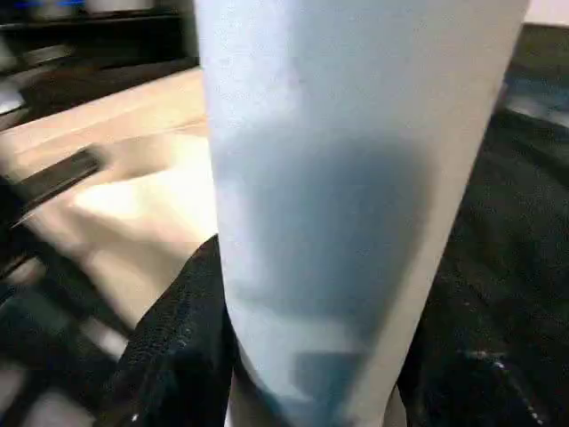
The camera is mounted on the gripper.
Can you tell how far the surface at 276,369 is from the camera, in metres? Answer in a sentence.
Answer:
The range from the camera to the surface at 276,369 is 0.069 meters.
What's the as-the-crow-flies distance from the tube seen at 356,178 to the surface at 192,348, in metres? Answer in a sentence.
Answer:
Going straight from the tube seen at 356,178 to the surface at 192,348 covers 0.040 meters.
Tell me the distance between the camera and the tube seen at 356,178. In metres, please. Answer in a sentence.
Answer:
From where the picture was taken, the tube seen at 356,178 is about 0.050 meters away.
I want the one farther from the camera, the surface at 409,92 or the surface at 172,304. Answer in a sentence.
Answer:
Of the surface at 409,92 and the surface at 172,304, the more distant from the viewpoint is the surface at 172,304.
